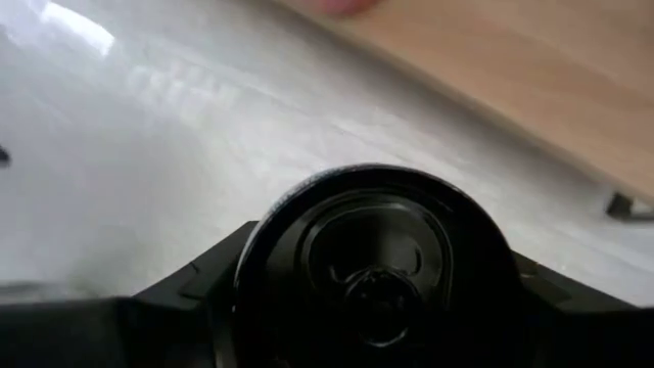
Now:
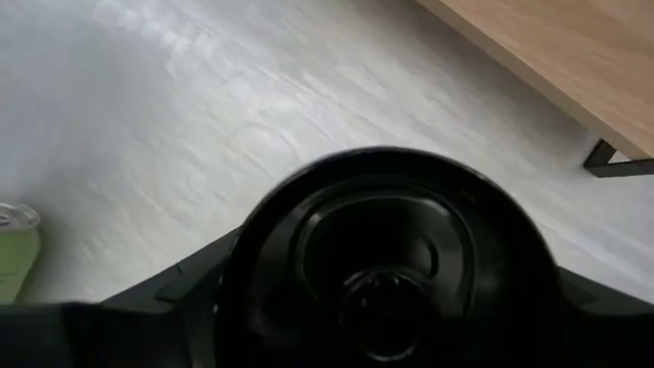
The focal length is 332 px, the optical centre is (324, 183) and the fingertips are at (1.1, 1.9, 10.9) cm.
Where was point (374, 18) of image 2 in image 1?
[379, 90]
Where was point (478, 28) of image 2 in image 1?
[467, 94]
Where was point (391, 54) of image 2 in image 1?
[401, 121]
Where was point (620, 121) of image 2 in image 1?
[619, 169]
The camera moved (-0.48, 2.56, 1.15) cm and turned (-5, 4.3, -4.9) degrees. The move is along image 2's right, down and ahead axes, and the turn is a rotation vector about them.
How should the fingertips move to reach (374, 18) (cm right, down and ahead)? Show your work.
In image 1: (379, 90)
Lens distortion: small
Without the rotation = (379, 90) rotated by (5, -4.3, 4.9) degrees = (364, 63)
Disparity in y = 63 - 18 = 45 px
Pixels from centre = 63 - 183 = -120 px
Depth = (focal length × move down - pixels from centre × move ahead) / disparity = (332 × 2.56 - (-120) × 1.15) / 45 = (849.92 - (-138)) / 45 = 987.92 / 45 = 22.0 cm
Right of the camera = (x - centre x) × depth / focal length = (374 - 324) × 22.0 / 332 = 3.3 cm
Down from the camera = (y - centre y) × depth / focal length = (18 - 183) × 22.0 / 332 = -10.9 cm
Offset = (right, down, depth) - fingertips = (3.3, -10.9, 22.0) - (1.1, 1.9, 10.9) = (2.2, -12.8, 11.1) cm
Is that point where the fingertips would close? no
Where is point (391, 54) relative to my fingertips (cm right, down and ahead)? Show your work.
In image 1: (401, 121)
Lens distortion: small
Without the rotation = (401, 121) rotated by (5, -4.3, 4.9) degrees = (383, 97)
Disparity in y = 97 - 54 = 43 px
Pixels from centre = 97 - 183 = -86 px
Depth = (focal length × move down - pixels from centre × move ahead) / disparity = (332 × 2.56 - (-86) × 1.15) / 43 = (849.92 - (-98.9)) / 43 = 948.82 / 43 = 22.1 cm
Right of the camera = (x - centre x) × depth / focal length = (391 - 324) × 22.1 / 332 = 4.5 cm
Down from the camera = (y - centre y) × depth / focal length = (54 - 183) × 22.1 / 332 = -8.6 cm
Offset = (right, down, depth) - fingertips = (4.5, -8.6, 22.1) - (1.1, 1.9, 10.9) = (3.4, -10.5, 11.2) cm
Is that point where the fingertips would close? no
